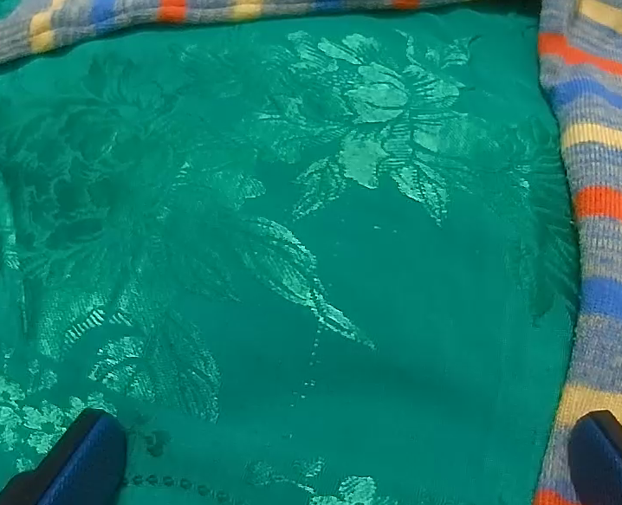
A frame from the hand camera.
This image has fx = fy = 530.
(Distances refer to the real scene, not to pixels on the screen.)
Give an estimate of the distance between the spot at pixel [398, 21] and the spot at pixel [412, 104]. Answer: 5.1 cm
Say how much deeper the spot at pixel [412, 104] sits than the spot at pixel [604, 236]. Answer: 3.5 cm
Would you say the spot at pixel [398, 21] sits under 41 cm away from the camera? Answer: Yes
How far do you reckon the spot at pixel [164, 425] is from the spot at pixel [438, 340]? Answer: 5.9 cm
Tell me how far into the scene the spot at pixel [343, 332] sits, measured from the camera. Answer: 11.1 cm
